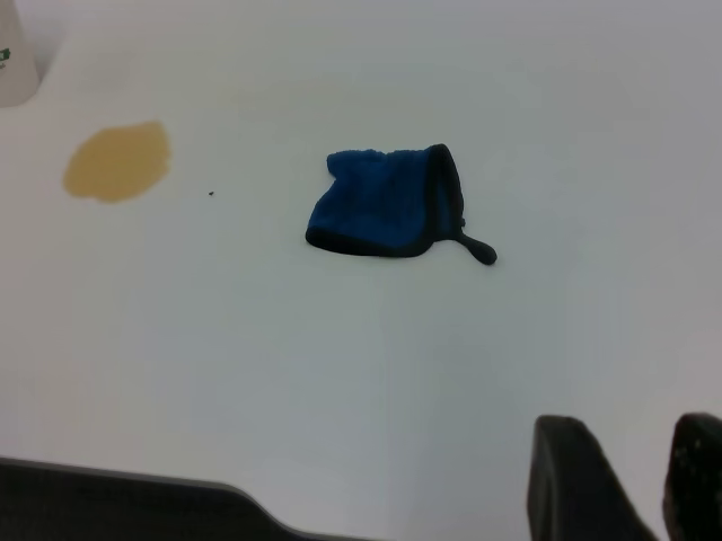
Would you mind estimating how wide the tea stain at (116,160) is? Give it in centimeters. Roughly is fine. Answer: 9 cm
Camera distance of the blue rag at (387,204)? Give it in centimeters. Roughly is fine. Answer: 58 cm
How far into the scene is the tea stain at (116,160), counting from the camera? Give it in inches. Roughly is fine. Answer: 24 in
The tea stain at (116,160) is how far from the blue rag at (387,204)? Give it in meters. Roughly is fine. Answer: 0.24 m
